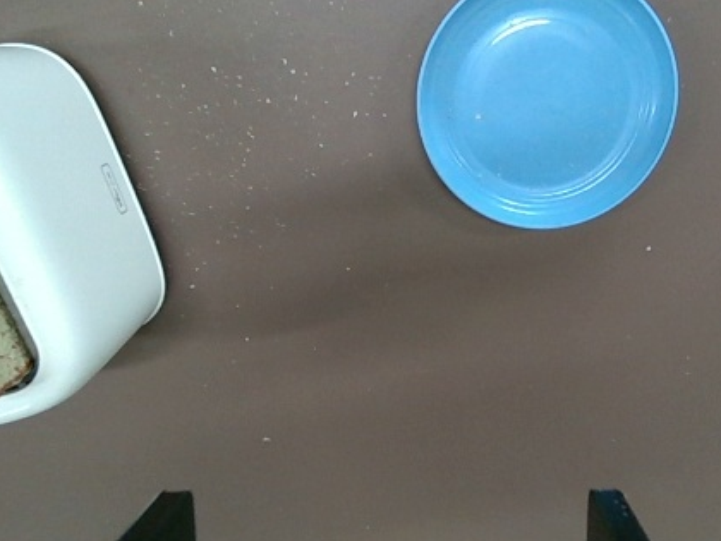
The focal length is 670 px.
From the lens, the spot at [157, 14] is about 50 centimetres away.
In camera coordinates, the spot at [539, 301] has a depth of 57 centimetres.
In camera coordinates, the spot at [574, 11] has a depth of 47 centimetres.
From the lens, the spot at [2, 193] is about 39 centimetres away.
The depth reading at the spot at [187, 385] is 61 centimetres.
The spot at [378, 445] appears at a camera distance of 62 centimetres.
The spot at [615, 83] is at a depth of 49 centimetres.
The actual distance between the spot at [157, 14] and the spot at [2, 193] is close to 19 centimetres.
